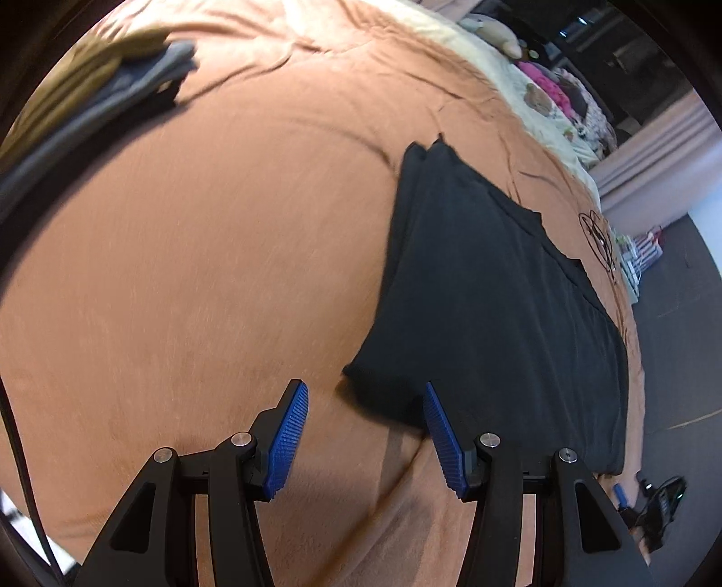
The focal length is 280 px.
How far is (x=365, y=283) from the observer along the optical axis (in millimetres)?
178

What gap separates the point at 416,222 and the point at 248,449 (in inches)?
7.73

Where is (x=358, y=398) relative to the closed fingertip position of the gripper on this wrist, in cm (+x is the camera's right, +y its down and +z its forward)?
(-0.2, 1.3, 1.8)

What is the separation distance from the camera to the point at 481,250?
236 mm

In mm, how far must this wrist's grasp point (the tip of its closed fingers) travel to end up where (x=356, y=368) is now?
21

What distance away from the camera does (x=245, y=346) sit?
131 mm

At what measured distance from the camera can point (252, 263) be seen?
0.148m

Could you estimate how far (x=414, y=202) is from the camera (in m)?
0.224

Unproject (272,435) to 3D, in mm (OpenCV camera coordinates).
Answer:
(-28, 39, 78)

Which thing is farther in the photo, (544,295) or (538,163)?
(538,163)

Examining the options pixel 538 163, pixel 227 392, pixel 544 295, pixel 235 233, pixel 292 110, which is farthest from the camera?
pixel 538 163

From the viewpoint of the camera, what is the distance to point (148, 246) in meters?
0.119

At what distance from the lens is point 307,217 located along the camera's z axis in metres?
0.175

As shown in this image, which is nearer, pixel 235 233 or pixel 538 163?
pixel 235 233

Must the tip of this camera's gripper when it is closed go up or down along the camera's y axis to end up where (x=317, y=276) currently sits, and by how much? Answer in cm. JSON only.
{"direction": "up", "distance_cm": 5.6}

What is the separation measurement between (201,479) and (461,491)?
0.076 metres

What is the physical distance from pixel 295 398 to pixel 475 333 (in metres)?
0.147

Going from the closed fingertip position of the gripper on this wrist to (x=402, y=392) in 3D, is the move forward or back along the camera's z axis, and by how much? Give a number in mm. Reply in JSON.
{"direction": "forward", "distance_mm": 27}

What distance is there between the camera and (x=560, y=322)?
0.893ft

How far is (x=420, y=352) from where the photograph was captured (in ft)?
0.561

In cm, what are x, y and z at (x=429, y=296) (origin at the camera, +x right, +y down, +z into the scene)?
(4.7, -1.1, 18.9)

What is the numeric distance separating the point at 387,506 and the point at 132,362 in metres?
0.156

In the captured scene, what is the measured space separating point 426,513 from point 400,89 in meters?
0.550

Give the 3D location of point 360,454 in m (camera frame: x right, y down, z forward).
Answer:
(-0.001, 0.077, 0.138)

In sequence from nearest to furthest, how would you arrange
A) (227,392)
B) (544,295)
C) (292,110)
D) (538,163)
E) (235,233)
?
1. (227,392)
2. (235,233)
3. (292,110)
4. (544,295)
5. (538,163)

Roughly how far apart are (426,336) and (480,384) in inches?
2.24

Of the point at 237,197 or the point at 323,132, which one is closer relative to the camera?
the point at 237,197
